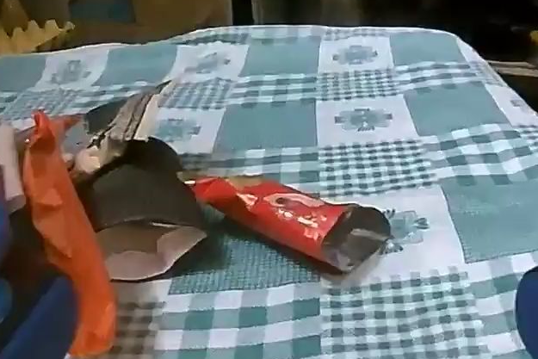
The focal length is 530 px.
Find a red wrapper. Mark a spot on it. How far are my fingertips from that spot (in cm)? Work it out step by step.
Where the fingertips would meet: at (299, 260), depth ~ 12.9 cm
Red wrapper: at (337, 235), depth ~ 25.2 cm
Ahead = object depth - fingertip depth = 25.2 - 12.9 = 12.3 cm
Right of the fingertips ~ 2.0 cm
Down from the fingertips ~ 2.2 cm
Straight-line distance = sqrt(ahead**2 + right**2 + down**2) = sqrt(12.3**2 + 2.0**2 + 2.2**2) = 12.7 cm
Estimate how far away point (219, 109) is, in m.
0.471
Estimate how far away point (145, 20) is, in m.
0.924
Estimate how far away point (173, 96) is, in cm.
50.1
